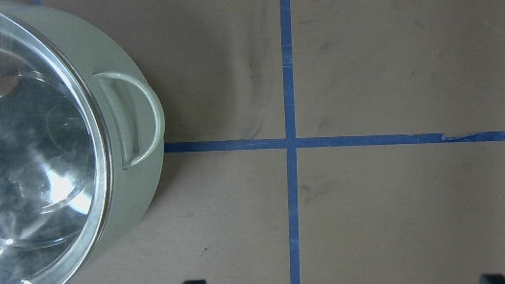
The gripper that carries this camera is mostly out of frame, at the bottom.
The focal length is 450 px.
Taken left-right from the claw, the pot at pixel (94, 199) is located 6.6 in left.
